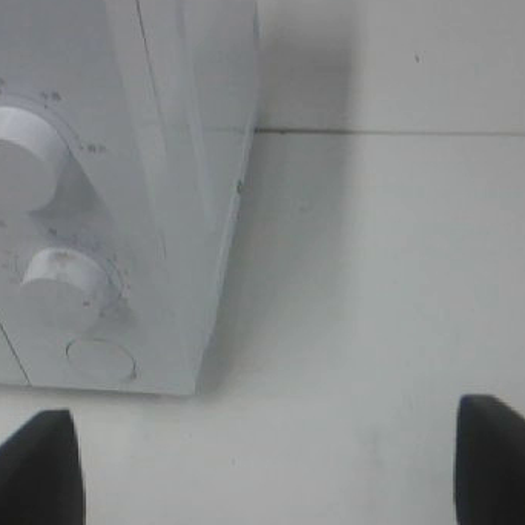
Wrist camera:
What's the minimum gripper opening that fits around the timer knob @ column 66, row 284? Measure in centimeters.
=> Approx. 3.7 centimeters
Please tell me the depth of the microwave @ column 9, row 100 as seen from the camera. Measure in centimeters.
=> Approx. 28.2 centimeters
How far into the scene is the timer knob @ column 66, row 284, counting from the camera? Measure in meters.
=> Approx. 0.328 meters
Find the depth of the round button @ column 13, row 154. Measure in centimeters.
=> Approx. 28.0 centimeters
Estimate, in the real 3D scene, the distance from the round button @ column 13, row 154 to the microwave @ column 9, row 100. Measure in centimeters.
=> Approx. 2.0 centimeters
